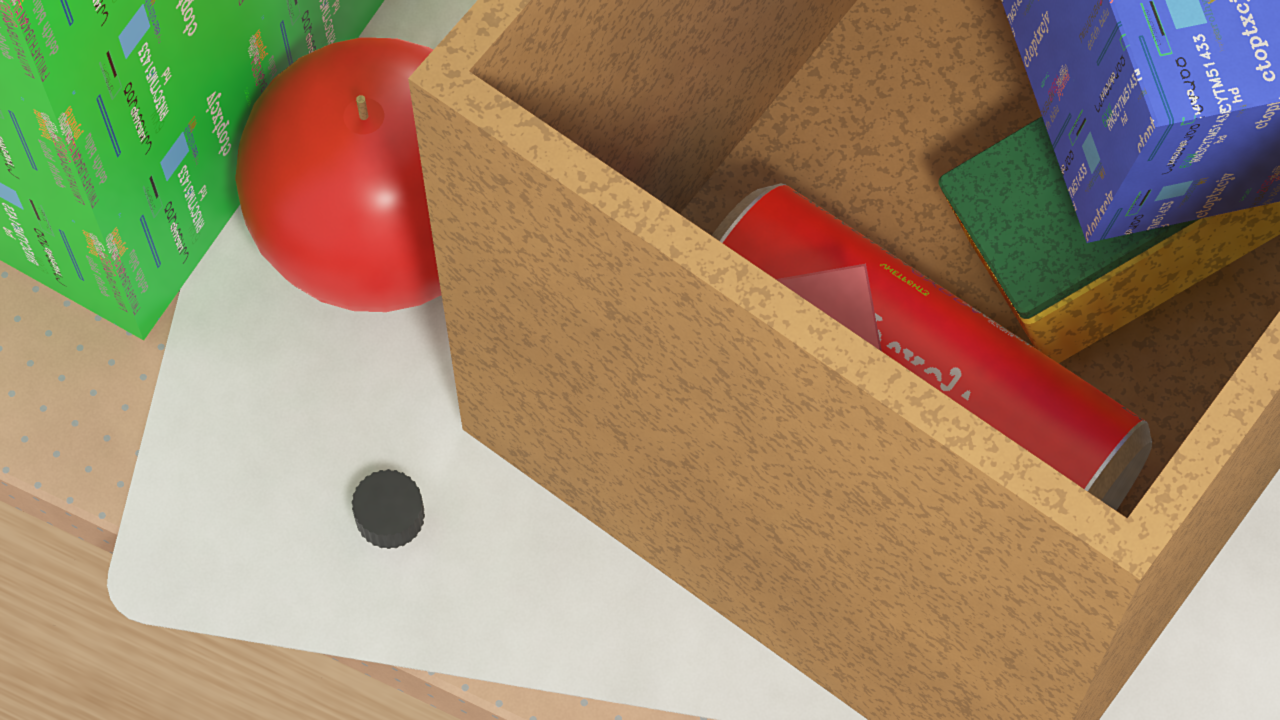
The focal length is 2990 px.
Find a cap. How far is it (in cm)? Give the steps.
Location: (388, 509)
Opposite edges: (379, 470), (397, 546)
Size in pixels = sqrt((397 - 379)^2 + (546 - 470)^2) = 78 px
Physical size ≈ 2.3 cm
Depth = focal length * physical size / size in pixels = 2990 * 2.3 / 78 = 88.2 cm
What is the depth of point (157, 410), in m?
0.888
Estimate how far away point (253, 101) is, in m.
0.881
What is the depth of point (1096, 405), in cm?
82.9
